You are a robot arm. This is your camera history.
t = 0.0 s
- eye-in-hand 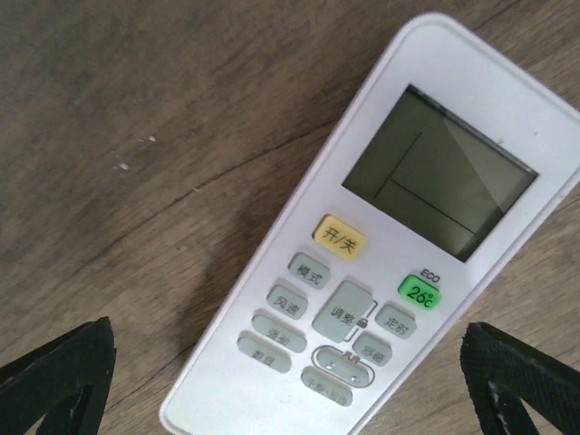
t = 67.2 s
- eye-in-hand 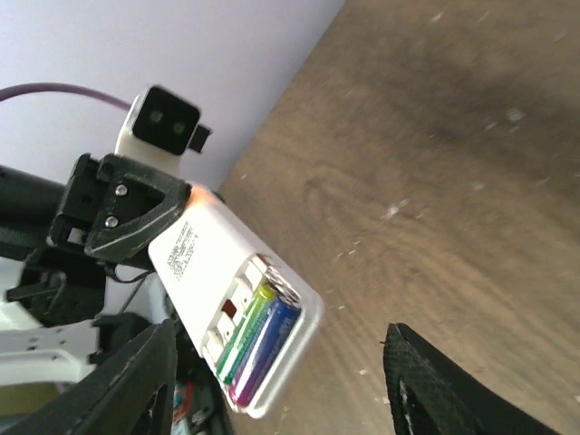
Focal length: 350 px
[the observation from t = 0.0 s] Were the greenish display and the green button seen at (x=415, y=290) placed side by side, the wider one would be the greenish display.
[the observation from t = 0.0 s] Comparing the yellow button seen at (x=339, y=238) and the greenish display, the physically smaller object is the yellow button.
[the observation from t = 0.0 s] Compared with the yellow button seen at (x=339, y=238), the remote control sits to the right in the photo.
